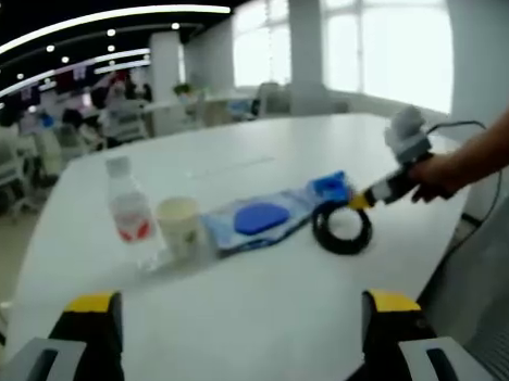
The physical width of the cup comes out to 5.5 cm.
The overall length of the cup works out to 9.2 cm.
